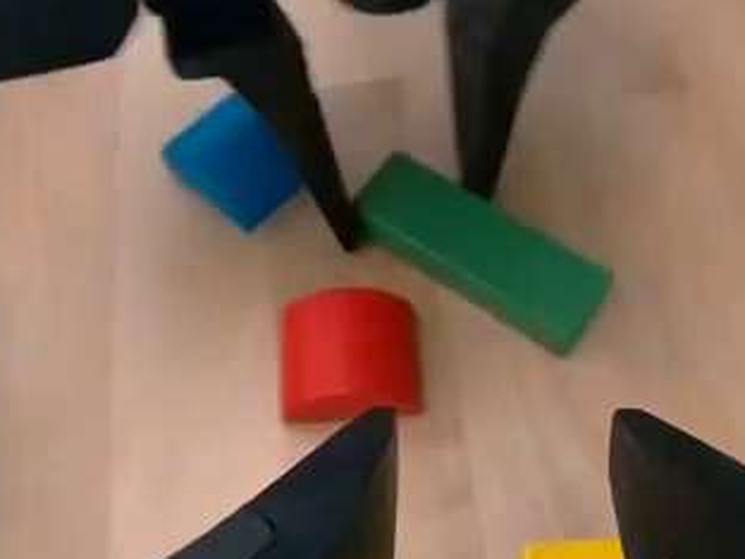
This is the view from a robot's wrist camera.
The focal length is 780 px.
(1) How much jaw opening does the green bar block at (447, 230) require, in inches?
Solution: About 1.0 in.
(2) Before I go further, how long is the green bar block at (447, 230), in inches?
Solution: About 2.9 in.
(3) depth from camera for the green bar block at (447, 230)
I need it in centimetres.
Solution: About 21.7 cm.
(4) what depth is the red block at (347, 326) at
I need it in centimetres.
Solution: About 19.8 cm.
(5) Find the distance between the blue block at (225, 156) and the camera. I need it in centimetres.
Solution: About 22.4 cm.
